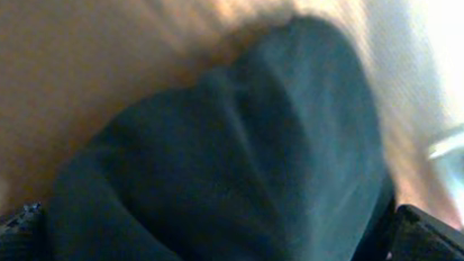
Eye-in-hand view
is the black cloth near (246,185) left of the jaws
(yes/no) no
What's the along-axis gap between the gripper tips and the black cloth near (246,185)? roughly 2 cm
